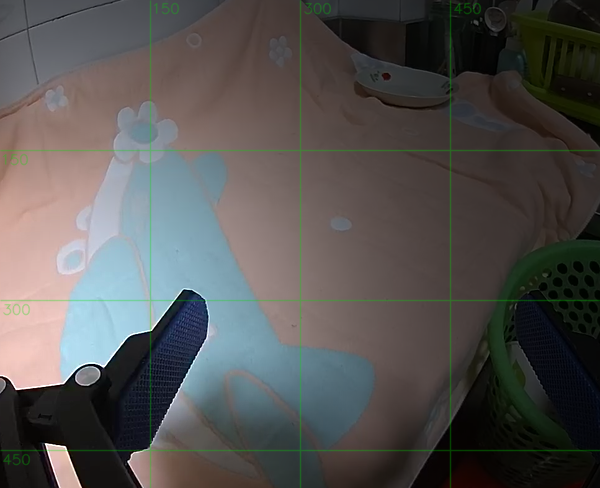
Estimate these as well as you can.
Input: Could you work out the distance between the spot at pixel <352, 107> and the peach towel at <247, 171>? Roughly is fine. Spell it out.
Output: twenty-one centimetres
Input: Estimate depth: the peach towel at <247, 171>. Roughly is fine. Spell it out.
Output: forty-five centimetres
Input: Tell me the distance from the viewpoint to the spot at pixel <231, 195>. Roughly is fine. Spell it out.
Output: forty-one centimetres
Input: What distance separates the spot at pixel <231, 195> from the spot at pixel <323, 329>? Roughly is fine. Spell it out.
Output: twenty centimetres
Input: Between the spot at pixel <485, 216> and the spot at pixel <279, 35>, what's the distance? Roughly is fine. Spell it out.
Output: forty-two centimetres
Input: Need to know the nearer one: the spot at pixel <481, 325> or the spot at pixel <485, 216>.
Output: the spot at pixel <481, 325>
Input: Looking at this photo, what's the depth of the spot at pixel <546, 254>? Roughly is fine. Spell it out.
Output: thirty-four centimetres
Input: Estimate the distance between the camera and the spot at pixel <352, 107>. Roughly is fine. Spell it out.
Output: fifty-five centimetres
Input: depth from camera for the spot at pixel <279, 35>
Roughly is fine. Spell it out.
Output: fifty-four centimetres
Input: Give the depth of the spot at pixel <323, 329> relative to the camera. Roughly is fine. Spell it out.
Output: twenty-seven centimetres
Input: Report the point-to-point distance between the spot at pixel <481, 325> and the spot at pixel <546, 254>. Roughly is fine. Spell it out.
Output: fifteen centimetres
